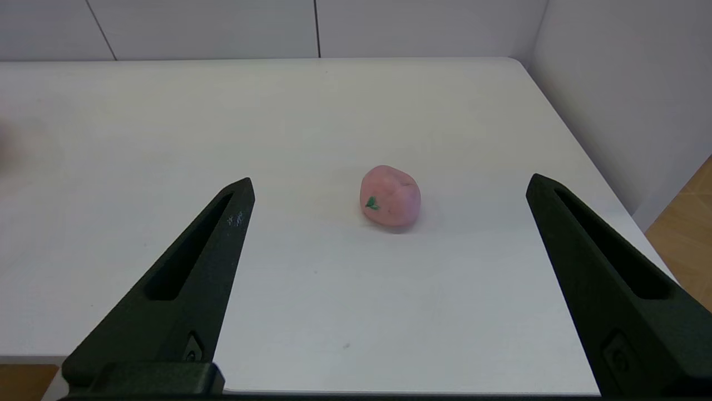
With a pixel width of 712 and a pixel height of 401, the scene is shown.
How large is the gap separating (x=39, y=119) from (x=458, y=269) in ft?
1.996

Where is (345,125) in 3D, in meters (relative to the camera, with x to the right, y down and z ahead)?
(-0.014, -0.103, 0.479)

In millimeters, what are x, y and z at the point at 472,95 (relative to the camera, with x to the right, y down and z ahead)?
(174, -161, 536)

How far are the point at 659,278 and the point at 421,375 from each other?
7.41 inches

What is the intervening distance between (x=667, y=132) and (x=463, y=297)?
27.1 centimetres

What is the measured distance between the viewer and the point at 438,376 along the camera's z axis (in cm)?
23.7

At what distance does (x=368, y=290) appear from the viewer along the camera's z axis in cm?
28.8

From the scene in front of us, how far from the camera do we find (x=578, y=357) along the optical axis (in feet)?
0.799

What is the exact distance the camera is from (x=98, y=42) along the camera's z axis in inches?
25.38

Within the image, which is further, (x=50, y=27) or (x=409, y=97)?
(x=50, y=27)

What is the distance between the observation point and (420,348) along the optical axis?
9.88 inches

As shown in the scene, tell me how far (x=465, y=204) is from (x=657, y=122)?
0.692ft

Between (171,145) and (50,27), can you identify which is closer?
(171,145)

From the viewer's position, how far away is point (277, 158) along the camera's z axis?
427 mm

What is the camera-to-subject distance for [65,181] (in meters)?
0.404

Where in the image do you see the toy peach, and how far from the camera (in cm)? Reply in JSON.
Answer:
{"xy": [390, 196], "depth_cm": 31.5}

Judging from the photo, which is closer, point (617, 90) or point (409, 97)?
point (617, 90)

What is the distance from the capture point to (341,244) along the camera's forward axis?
1.068 ft
